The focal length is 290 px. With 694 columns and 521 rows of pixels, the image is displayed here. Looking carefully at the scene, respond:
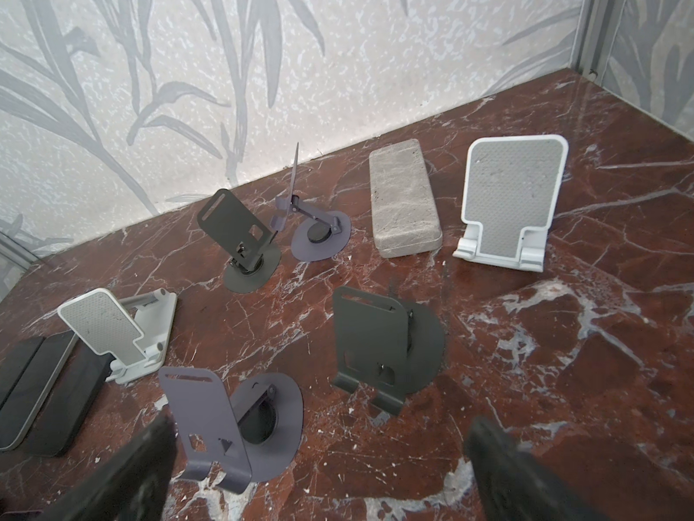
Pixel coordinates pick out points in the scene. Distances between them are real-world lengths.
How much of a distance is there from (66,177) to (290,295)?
1.898 feet

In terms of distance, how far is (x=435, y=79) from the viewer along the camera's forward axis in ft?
1.610

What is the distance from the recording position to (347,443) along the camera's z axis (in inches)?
8.96

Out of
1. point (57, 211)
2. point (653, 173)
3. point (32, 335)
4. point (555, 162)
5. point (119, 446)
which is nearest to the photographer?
point (555, 162)

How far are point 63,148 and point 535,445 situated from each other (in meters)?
0.785

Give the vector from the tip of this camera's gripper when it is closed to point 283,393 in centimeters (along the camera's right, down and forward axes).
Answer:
(-5.1, 6.3, 16.9)

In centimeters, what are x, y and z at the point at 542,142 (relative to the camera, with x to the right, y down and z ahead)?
(14.5, -8.2, 23.5)

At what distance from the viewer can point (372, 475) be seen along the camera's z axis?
21.2 centimetres

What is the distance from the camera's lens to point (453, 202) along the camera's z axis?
35.6 centimetres

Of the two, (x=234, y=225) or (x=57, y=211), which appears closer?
(x=234, y=225)

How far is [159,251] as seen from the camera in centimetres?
48.1

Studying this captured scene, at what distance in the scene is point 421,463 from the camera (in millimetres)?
209

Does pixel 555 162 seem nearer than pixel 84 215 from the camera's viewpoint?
Yes

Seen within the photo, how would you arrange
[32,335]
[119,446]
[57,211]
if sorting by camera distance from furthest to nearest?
[57,211] → [32,335] → [119,446]

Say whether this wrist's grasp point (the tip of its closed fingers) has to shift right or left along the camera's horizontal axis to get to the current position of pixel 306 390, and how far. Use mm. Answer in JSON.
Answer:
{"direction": "left", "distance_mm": 28}

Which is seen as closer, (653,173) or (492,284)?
(492,284)

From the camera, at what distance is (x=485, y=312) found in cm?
26.5

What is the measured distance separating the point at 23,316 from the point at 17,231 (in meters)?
0.270

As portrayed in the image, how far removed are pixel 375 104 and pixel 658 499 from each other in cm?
51.1

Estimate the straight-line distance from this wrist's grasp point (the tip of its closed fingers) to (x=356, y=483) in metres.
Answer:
0.153

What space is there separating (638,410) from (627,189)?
0.197 m

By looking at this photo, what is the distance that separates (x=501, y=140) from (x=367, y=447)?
24.7 cm

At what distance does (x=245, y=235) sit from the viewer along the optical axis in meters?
0.339

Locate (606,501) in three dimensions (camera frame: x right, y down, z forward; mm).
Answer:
(145, 126, 178)

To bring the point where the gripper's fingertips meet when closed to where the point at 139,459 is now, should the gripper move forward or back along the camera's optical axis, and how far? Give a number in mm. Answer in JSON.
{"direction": "back", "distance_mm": 23}

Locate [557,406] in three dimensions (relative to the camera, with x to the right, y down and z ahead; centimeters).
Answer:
(14.0, 9.2, 21.1)

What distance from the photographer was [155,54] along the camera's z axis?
0.426m
